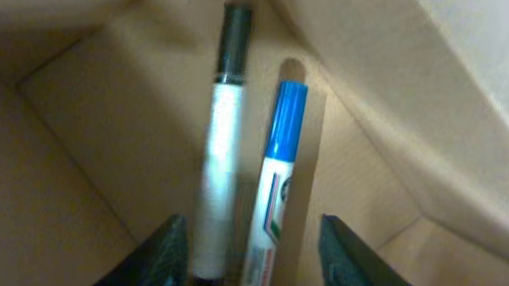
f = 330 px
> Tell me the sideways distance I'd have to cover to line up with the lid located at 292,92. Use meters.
Right: 0.018 m
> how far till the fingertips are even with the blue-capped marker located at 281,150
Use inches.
Approx. 2.5 in
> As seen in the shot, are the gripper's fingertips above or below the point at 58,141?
Below
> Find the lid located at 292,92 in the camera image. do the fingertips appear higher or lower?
Lower
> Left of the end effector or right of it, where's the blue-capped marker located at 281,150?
Right
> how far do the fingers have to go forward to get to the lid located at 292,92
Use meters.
Approx. 0.078 m
